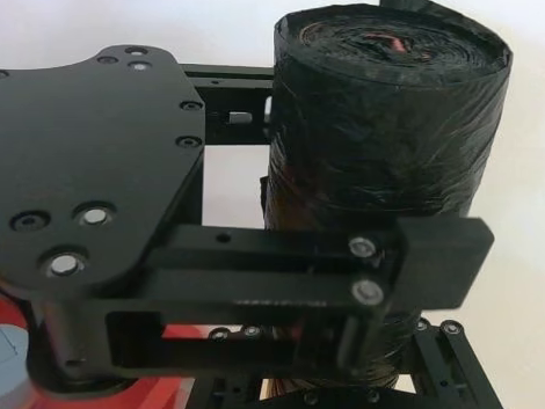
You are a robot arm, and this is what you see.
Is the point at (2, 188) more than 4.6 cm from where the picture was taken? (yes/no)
Yes
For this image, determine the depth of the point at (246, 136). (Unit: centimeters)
13.8 cm
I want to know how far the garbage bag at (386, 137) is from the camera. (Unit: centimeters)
8.8 cm
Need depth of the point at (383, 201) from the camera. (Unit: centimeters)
9.5 cm
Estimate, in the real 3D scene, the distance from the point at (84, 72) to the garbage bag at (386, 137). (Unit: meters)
0.072 m
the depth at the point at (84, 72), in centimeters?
10.9 cm
